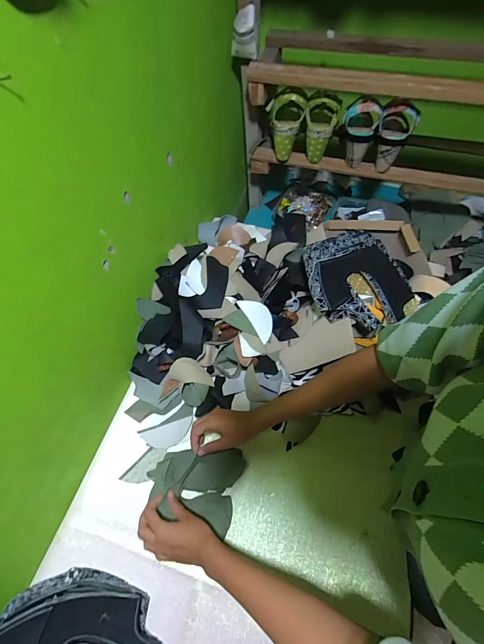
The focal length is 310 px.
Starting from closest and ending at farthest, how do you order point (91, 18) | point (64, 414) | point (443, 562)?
1. point (443, 562)
2. point (91, 18)
3. point (64, 414)

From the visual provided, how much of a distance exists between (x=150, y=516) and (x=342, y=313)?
0.49 metres

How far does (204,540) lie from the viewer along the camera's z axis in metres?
0.45

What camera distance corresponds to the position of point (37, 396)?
0.45 metres

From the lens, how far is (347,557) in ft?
1.71

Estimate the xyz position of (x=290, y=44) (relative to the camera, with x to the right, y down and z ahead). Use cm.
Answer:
(12.1, -69.6, 77.6)

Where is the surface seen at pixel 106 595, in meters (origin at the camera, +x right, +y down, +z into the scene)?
(-0.208, 0.422, 0.479)

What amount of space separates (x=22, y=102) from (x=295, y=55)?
2.521ft

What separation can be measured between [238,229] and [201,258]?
5.95 inches

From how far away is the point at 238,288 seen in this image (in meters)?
0.67

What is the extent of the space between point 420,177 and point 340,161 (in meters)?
0.21

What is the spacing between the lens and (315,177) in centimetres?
114.8

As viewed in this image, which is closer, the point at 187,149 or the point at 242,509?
the point at 242,509

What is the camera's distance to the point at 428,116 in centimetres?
81.0

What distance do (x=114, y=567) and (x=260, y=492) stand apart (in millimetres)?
279

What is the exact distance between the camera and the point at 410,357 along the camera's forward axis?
1.201 feet

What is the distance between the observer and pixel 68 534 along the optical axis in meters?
0.56

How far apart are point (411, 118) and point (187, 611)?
1.07 m

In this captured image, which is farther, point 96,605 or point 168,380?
point 168,380

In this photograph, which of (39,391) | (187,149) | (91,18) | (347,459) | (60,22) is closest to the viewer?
(60,22)

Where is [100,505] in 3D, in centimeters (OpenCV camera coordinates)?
(-26.3, 34.1, 57.8)

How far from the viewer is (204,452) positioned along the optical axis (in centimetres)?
53.6

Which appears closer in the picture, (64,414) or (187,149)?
(64,414)
